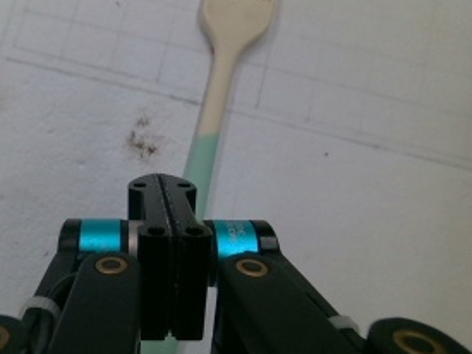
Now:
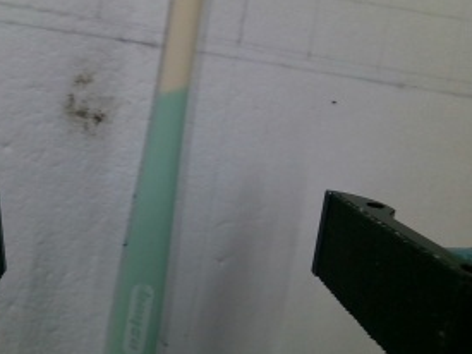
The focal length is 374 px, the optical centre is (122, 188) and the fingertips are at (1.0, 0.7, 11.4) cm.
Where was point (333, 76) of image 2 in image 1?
[326, 135]
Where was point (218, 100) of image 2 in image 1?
[240, 145]
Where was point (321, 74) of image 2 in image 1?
[317, 133]
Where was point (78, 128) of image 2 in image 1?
[135, 155]
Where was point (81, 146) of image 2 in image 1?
[137, 169]
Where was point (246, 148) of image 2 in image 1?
[259, 182]
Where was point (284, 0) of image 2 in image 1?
[290, 81]
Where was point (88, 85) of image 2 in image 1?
[145, 126]
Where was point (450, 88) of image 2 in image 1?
[413, 152]
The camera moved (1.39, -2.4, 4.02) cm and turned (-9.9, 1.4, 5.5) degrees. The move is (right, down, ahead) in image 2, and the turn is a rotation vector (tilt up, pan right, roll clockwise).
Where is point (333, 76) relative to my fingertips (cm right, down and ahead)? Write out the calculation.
Same point in image 1: (326, 135)
Lens distortion: small
Without the rotation = (326, 135) rotated by (9.9, -1.4, -5.5) degrees = (314, 48)
Shift in y = 48 - 76 = -28 px
Pixels from centre = 48 - 188 = -140 px
Depth = (focal length * move down - pixels from centre * move ahead) / shift = (374 * (-2.4) - (-140) * 4.02) / (-28) = (-897.6 - (-562.8)) / (-28) = -334.8 / (-28) = 12.0 cm
Right of the camera = (x - centre x) * depth / focal length = (333 - 122) * 12.0 / 374 = 6.8 cm
Down from the camera = (y - centre y) * depth / focal length = (76 - 188) * 12.0 / 374 = -3.6 cm
From the fingertips = (right, down, depth) - fingertips = (6.8, -3.6, 12.0) - (1.0, 0.7, 11.4) = (5.8, -4.3, 0.6) cm
Between the fingers? no
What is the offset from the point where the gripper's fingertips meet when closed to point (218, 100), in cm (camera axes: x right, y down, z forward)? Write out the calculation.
Same point in image 1: (240, 145)
Lens distortion: small
Without the rotation = (240, 145) rotated by (9.9, -1.4, -5.5) degrees = (226, 67)
Shift in y = 67 - 100 = -33 px
Pixels from centre = 67 - 188 = -121 px
Depth = (focal length * move down - pixels from centre * move ahead) / shift = (374 * (-2.4) - (-121) * 4.02) / (-33) = (-897.6 - (-486.42)) / (-33) = -411.18 / (-33) = 12.5 cm
Right of the camera = (x - centre x) * depth / focal length = (218 - 122) * 12.5 / 374 = 3.2 cm
Down from the camera = (y - centre y) * depth / focal length = (100 - 188) * 12.5 / 374 = -2.9 cm
From the fingertips = (right, down, depth) - fingertips = (3.2, -2.9, 12.5) - (1.0, 0.7, 11.4) = (2.2, -3.6, 1.1) cm
Between the fingers? no
